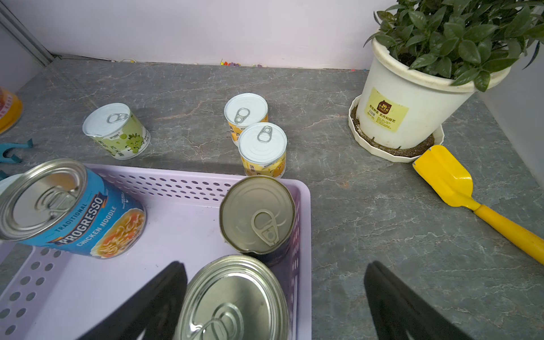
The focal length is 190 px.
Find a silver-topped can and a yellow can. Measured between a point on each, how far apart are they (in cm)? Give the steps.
Silver-topped can: at (257, 213), depth ≈ 18.2 cm
Yellow can: at (263, 139), depth ≈ 29.2 cm
Difference in the image plane ≈ 7.9 cm
Depth difference = 29.2 − 18.2 = 11.0 cm
Distance = √(difference in the image plane² + depth difference²) = √(7.9² + 11.0²) = 13.5 cm
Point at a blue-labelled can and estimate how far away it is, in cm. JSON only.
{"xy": [63, 209], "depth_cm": 18.9}
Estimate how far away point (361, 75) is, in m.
0.463
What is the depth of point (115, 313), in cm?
6.3
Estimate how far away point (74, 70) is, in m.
0.512
